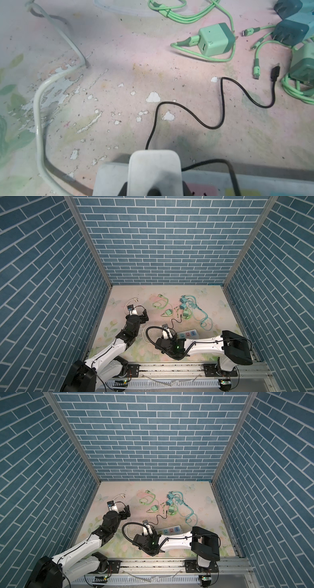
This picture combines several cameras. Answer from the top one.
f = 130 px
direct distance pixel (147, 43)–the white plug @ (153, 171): 22 cm.
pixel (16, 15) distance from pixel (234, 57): 42 cm.
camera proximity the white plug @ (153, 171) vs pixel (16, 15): The white plug @ (153, 171).
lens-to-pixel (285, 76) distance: 22 cm.
